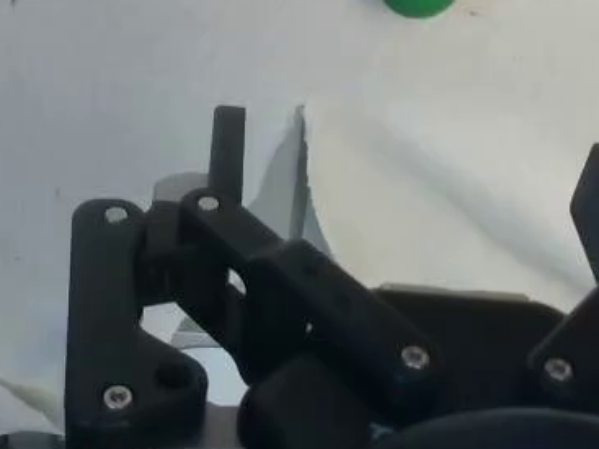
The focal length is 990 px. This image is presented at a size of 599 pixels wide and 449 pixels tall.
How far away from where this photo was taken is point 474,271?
61.1 cm

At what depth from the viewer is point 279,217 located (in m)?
0.60

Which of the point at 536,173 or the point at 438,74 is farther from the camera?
the point at 536,173

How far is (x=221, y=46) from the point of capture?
52.0 cm

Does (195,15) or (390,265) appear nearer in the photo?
(195,15)

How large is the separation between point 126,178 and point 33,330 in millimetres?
153

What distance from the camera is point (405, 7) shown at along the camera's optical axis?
0.46 metres

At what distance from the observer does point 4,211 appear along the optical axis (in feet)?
1.95

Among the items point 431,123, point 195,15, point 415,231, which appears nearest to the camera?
point 195,15

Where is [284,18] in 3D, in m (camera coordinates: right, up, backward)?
(-0.007, 0.104, -0.509)

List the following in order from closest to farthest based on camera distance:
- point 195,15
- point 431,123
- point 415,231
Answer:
point 195,15 → point 431,123 → point 415,231

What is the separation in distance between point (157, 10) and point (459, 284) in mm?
250

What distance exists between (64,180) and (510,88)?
0.842 ft

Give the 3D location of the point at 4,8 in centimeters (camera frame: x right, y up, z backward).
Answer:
(-14.8, 10.8, -50.6)

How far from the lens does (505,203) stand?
581mm

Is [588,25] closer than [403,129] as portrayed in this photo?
Yes

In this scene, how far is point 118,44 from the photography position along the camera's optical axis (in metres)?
0.52

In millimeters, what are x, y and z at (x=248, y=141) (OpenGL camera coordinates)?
(-28, 47, -558)

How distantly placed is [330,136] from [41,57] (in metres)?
0.16

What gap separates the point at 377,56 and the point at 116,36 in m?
0.14

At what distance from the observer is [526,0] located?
19.74 inches

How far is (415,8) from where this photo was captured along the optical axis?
46.3 cm

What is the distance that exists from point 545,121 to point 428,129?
0.06 metres
